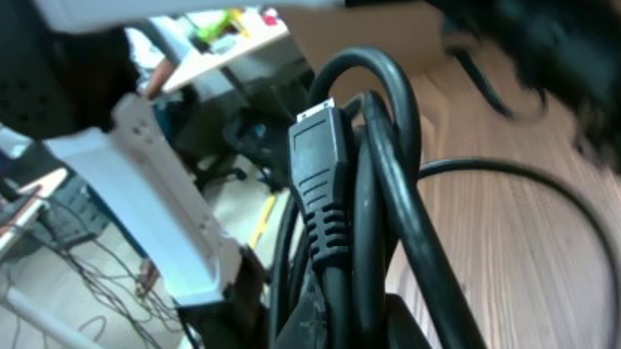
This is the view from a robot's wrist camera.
Input: distance from pixel (224, 200) to pixel (447, 299)? I need it in mm. Digits only.
Output: 2818
Input: Estimate how far from the lens pixel (448, 172) is. I need it in mm. Digits only.
Output: 644
Input: Compute the depth of pixel (206, 143) in camera coordinates. I need it in mm. Digits only.
Output: 2924
Input: Pixel (408, 39) is how far from pixel (448, 172)? I need it in mm. Digits only.
Output: 315
Input: Is pixel (408, 39) nearer than 2100 millimetres to the camera or not? Yes or no?
Output: yes
Input: Find the distance between pixel (224, 200) and the camera. I need it in mm. Digits only.
Output: 2852
Input: What's the z-distance of pixel (421, 222) from the camera? I need it in mm. Digits only.
Output: 90
